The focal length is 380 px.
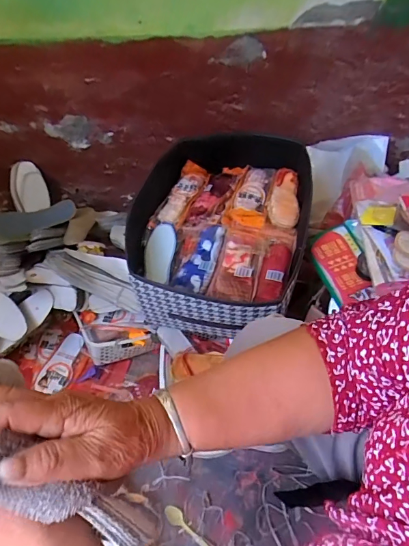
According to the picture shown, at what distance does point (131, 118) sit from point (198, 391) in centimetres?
93.8

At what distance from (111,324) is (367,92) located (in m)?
0.919

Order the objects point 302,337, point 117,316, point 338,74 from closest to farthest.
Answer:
point 302,337
point 117,316
point 338,74

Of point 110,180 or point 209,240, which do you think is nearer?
point 209,240

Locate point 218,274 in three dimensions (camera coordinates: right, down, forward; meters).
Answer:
(0.028, 0.003, 0.750)

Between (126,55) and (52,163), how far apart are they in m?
0.383

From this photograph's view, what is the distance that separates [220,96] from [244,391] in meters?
0.918

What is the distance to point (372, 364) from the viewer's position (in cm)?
31.3

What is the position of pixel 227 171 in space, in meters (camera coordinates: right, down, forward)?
(0.058, -0.256, 0.968)

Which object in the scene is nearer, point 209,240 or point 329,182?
point 209,240

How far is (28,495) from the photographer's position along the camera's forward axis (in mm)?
228

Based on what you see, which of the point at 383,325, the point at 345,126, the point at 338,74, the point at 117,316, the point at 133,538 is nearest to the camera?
the point at 133,538

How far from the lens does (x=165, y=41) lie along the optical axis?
906 millimetres

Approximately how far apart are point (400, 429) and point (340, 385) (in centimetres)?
6.1

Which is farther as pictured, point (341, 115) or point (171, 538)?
point (341, 115)

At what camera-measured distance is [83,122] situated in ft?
3.436

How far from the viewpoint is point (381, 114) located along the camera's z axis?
1127 millimetres

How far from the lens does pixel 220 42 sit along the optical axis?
3.134 feet

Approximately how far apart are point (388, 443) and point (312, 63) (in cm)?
97.7

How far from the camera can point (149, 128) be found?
1092 millimetres

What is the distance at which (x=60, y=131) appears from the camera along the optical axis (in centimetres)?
105.7

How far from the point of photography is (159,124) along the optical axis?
3.561 ft

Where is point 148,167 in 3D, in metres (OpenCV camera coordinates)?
(-0.172, -0.323, 1.181)
